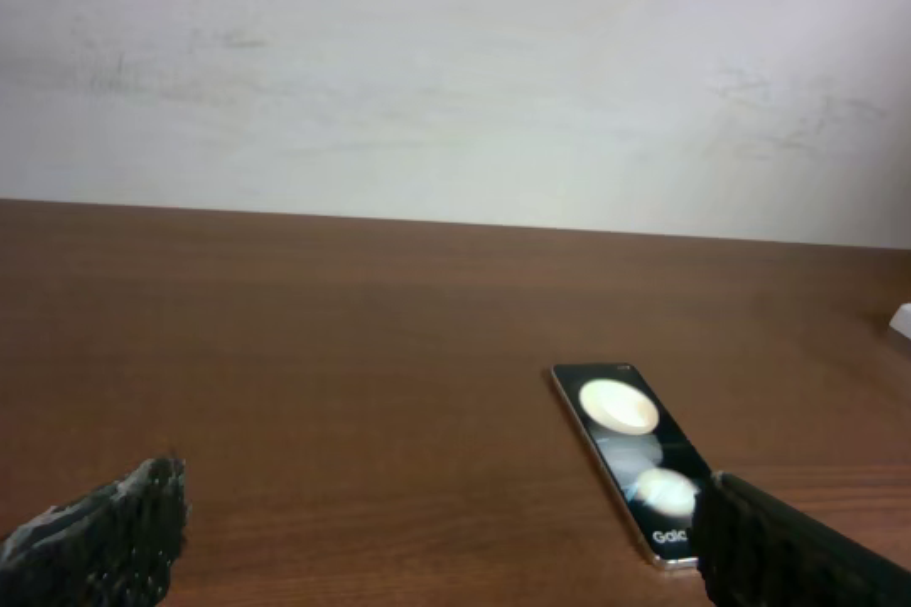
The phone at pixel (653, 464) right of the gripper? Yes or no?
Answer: yes
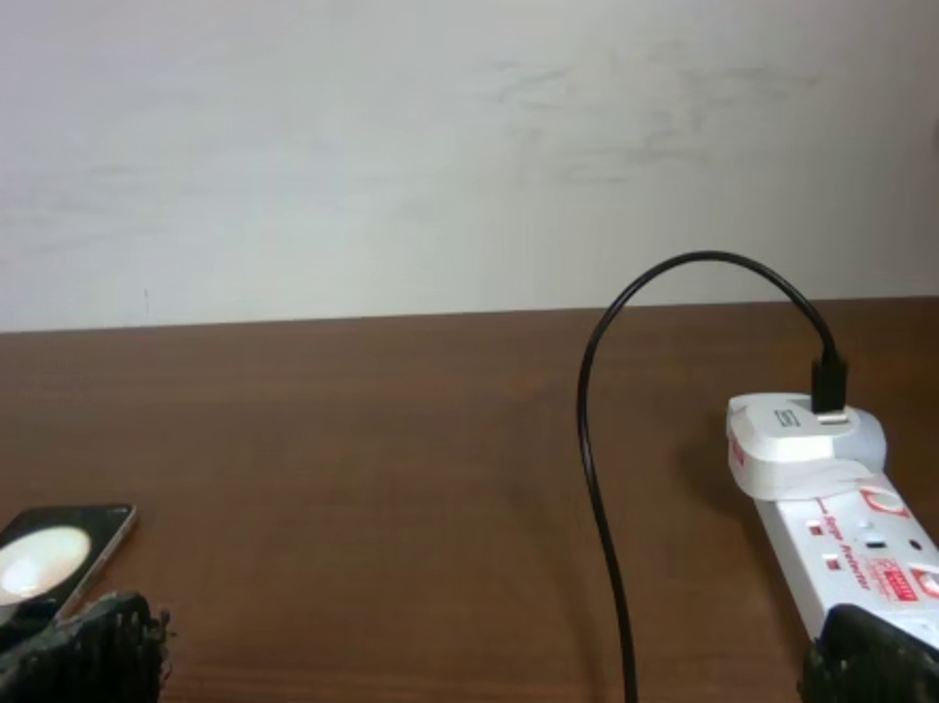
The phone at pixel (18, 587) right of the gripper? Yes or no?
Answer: no
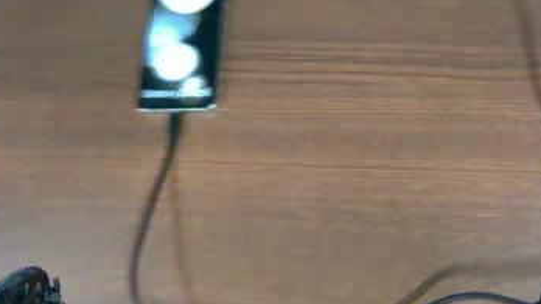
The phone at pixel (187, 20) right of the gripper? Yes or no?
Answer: no
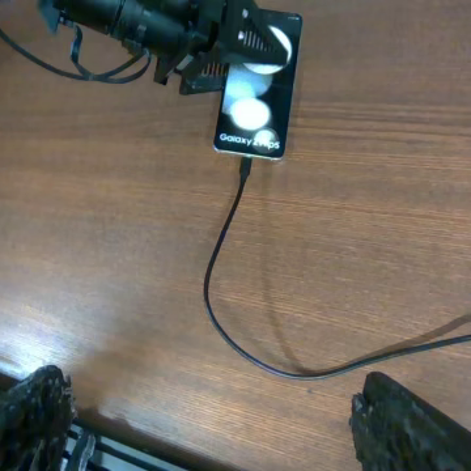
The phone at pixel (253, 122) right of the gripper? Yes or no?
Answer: yes
